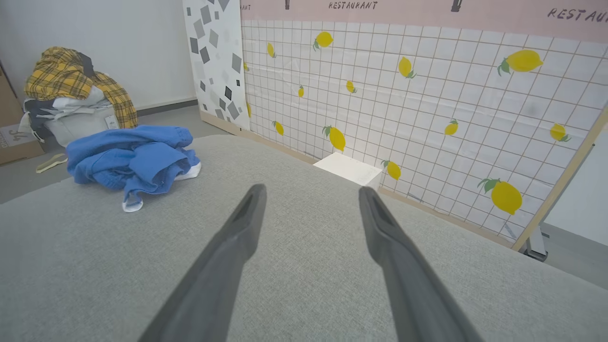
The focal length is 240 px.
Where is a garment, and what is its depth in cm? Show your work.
Position in the image: (130, 159)
Endpoints: (79, 183), (186, 149)
Size in pixels = √((186 − 79)² + (183 − 149)²) = 112 px
Actual size ≈ 17.2 cm
Depth = focal length × actual size ÷ size in pixels = 240 × 17.2 ÷ 112 = 36.9 cm
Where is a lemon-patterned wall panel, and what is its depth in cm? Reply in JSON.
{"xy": [428, 95], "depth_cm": 70.3}
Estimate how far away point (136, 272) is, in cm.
23.4
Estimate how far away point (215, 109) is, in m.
1.497
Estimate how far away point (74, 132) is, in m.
1.117
